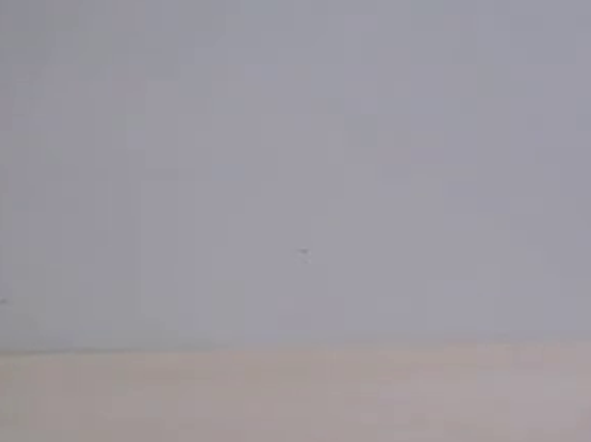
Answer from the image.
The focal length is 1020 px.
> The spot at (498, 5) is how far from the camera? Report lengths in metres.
0.646m
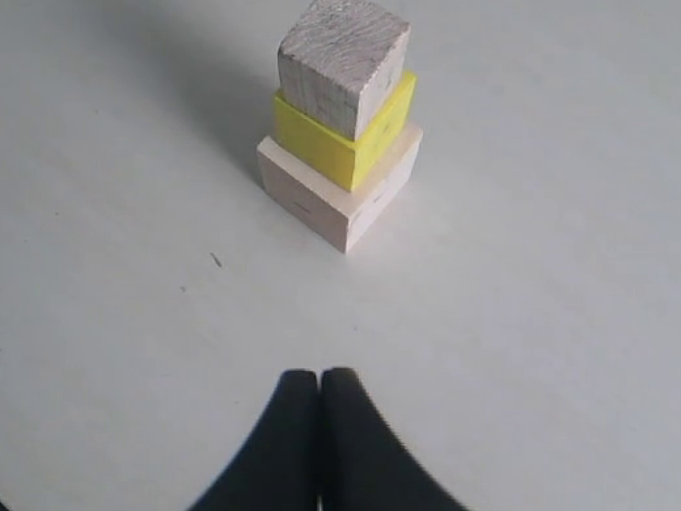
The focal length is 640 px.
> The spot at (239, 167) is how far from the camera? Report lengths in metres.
0.510m
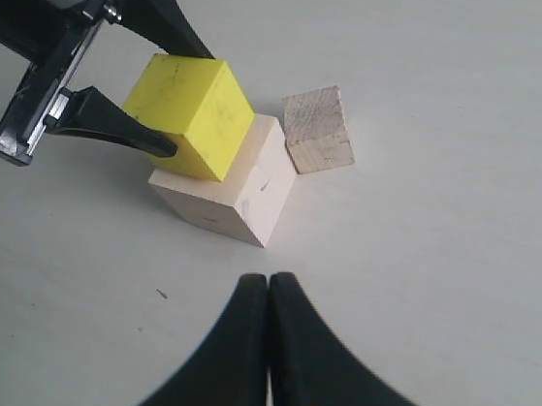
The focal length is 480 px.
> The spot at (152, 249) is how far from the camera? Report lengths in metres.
0.439m
